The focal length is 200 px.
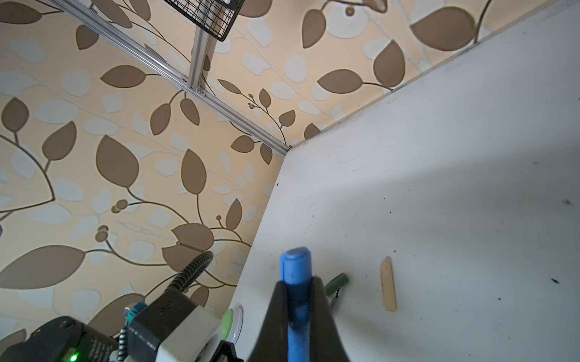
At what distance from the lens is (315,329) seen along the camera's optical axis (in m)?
0.065

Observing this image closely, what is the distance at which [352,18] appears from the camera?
394 millimetres

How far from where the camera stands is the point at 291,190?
660 millimetres

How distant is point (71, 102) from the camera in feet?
1.908

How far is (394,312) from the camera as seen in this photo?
0.254 m

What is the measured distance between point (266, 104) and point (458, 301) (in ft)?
2.177

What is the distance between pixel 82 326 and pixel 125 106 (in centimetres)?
69.6

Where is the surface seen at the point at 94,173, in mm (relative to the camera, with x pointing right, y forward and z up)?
(-586, 585, 5)

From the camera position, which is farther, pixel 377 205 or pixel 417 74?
pixel 417 74

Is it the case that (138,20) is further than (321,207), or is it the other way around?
(138,20)

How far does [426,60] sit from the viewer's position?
41.1 cm

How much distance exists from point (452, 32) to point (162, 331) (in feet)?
1.752

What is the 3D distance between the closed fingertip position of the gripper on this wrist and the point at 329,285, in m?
0.282

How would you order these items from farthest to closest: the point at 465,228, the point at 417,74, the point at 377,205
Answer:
1. the point at 417,74
2. the point at 377,205
3. the point at 465,228

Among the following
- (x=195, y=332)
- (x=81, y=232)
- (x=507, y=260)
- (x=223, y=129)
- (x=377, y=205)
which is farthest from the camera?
(x=223, y=129)

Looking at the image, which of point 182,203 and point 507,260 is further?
point 182,203

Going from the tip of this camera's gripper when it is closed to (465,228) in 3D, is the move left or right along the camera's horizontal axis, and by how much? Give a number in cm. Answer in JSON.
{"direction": "right", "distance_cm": 19.5}

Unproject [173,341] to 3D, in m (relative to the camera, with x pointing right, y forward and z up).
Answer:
(-0.071, 0.117, -0.089)

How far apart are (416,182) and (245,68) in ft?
1.763

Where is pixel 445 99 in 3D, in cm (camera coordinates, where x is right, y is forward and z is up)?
(24.6, 33.7, 11.8)

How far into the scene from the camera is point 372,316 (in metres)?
0.276

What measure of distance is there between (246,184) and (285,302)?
30.07 inches

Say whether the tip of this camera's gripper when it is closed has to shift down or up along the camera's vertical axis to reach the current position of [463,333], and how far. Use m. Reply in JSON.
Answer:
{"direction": "down", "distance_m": 0.094}

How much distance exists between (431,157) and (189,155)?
0.721 m

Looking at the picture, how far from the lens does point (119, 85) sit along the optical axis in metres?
0.647

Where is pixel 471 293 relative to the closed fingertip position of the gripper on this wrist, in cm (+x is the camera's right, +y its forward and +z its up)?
(17.8, 11.2, -6.2)

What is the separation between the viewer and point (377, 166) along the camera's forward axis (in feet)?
1.289
